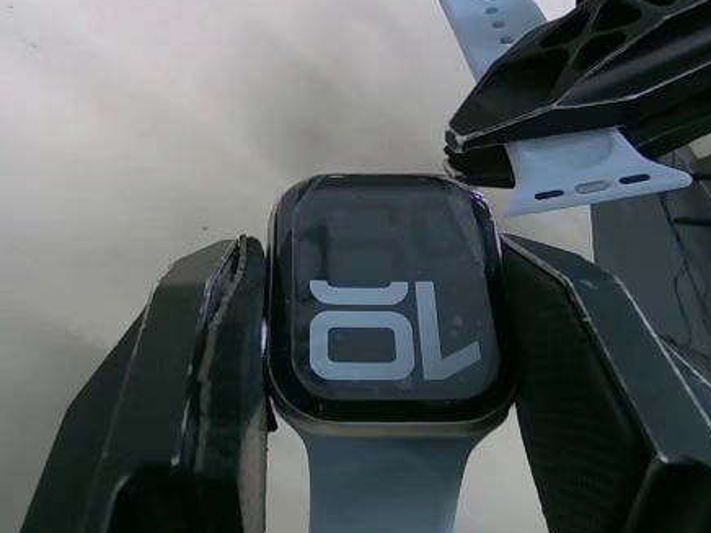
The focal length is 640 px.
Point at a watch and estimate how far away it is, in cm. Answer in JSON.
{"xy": [388, 354], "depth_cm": 8.3}
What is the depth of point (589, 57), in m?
0.116
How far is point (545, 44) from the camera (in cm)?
12.2
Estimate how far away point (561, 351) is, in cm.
7.2
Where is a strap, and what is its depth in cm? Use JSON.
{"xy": [385, 493], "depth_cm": 8.6}
